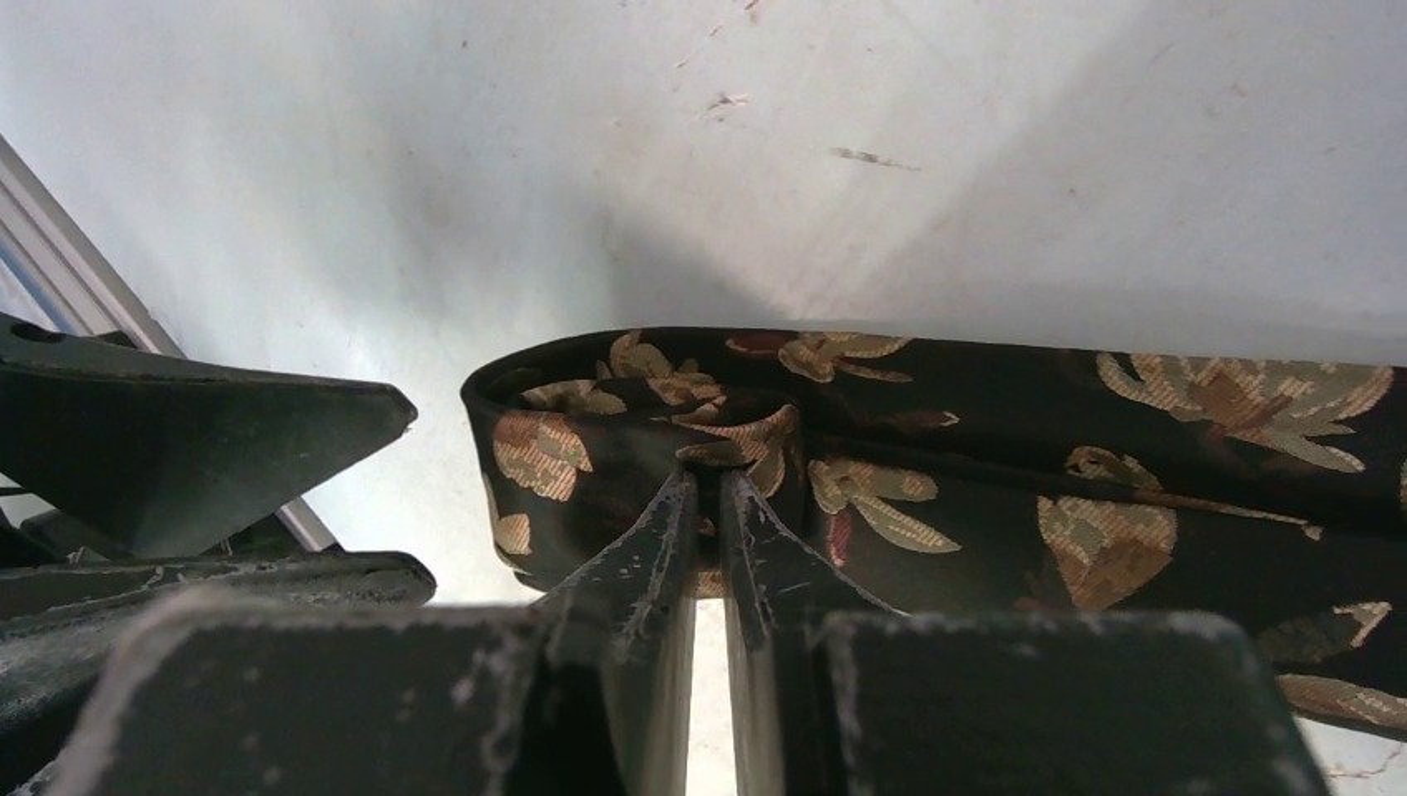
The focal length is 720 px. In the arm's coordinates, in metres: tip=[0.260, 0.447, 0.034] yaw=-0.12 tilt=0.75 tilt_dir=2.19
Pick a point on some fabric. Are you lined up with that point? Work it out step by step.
Fabric: at (1004, 476)
Where the gripper would land if lowered vertically: (760, 445)
Gap right in the picture ≈ 0.056 m
Gap up in the picture ≈ 0.011 m, after correcting for the viewing angle (in raw pixels, the point is below the landing spot)
Picture right, in the arm's axes = (cos(yaw), sin(yaw)) = (cos(-0.12), sin(-0.12)) = (0.993, -0.120)
Picture up, in the arm's axes = (-sin(yaw), cos(yaw)) = (0.120, 0.993)
Move = gap right * picture right + gap up * picture up = 0.056 * (0.993, -0.120) + 0.011 * (0.120, 0.993) = (0.057, 0.004) m
New position = tip + move = (0.260, 0.447) + (0.057, 0.004) = (0.317, 0.451) m
Distance to move = sqrt(0.057^2 + 0.004^2) = 0.057 m
Lined up (within 0.02 m)? 0.057 >= 0.02, so no
